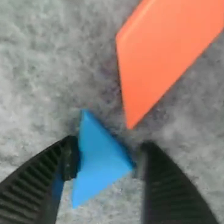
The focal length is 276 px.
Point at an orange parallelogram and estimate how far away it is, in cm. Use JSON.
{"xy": [172, 35], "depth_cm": 8.9}
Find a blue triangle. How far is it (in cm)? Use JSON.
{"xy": [98, 166], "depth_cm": 11.5}
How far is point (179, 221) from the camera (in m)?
0.081
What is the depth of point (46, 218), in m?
0.086
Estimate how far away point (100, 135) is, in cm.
11.0
